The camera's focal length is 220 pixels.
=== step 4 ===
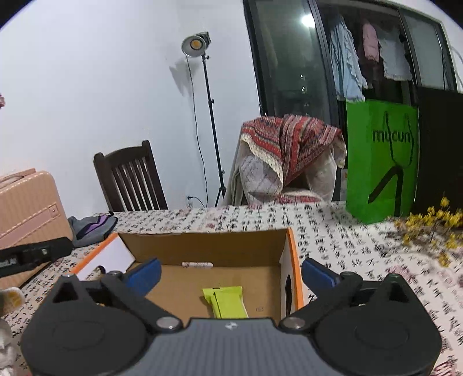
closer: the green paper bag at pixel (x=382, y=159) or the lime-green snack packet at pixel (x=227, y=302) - The lime-green snack packet
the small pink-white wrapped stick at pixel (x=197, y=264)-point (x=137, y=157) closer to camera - The small pink-white wrapped stick at pixel (x=197, y=264)
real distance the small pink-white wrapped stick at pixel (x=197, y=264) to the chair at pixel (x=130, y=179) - 767 millimeters
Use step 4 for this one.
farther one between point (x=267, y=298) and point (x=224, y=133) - Point (x=224, y=133)
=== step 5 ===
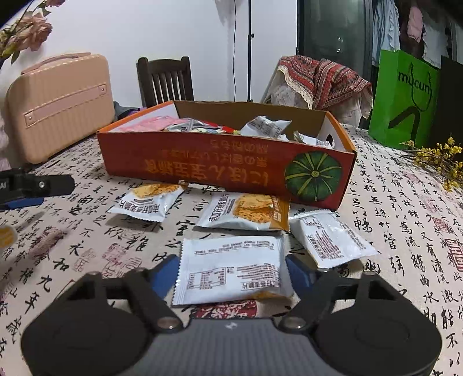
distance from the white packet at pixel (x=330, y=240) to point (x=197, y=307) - 117 millimeters
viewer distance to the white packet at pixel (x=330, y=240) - 165 millimeters
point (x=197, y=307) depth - 135 millimeters
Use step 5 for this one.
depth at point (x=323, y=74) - 858 millimeters
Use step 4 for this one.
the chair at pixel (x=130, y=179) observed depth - 959 millimeters
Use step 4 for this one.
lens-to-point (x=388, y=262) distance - 292 millimeters
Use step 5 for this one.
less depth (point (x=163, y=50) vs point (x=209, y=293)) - Point (x=209, y=293)
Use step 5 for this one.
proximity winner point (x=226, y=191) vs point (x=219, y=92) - Point (x=226, y=191)
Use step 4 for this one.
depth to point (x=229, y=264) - 364 millimeters
